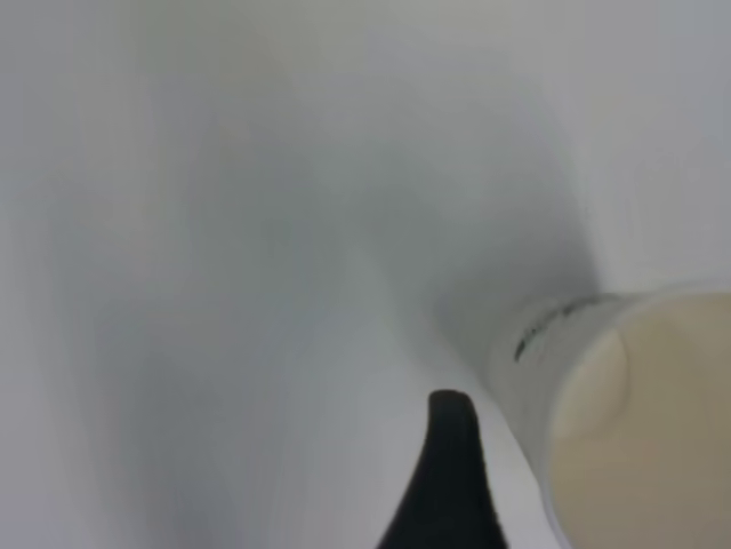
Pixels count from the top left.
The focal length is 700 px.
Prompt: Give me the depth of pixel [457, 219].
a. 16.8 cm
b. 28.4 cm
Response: b

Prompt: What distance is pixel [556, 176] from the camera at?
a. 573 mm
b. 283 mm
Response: b

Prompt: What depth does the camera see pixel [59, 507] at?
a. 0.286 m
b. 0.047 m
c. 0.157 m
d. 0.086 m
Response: a

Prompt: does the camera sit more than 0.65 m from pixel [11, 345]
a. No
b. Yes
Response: a

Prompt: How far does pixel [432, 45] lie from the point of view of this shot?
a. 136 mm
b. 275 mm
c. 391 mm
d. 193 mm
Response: b

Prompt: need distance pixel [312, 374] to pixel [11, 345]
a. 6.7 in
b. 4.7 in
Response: b

